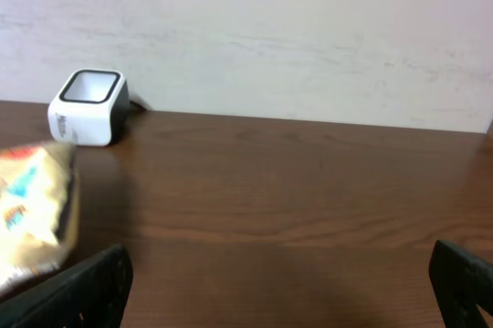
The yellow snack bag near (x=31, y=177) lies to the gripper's left.
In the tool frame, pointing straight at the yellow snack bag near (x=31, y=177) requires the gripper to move down.
